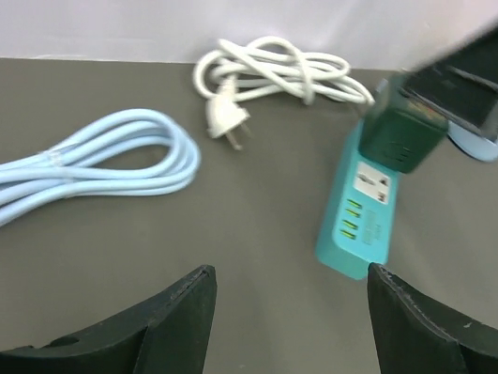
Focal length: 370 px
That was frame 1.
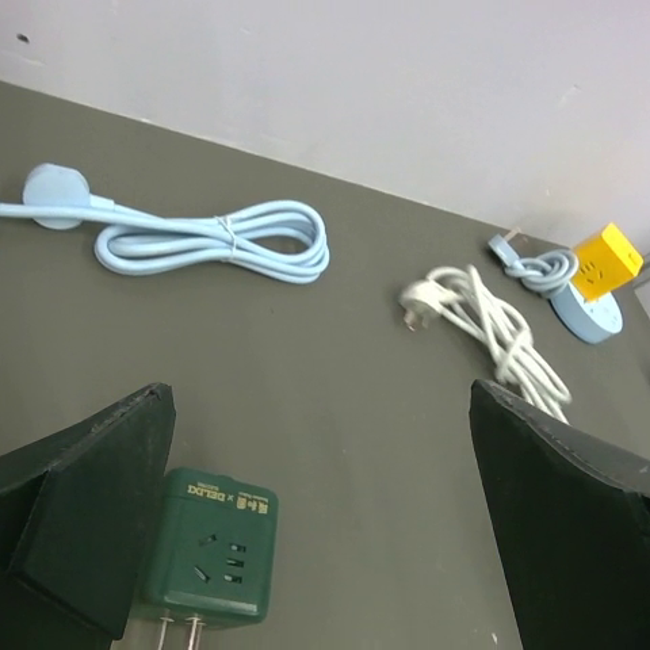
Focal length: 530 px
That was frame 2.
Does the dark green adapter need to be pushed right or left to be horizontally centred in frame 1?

Left

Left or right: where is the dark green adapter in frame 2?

Left

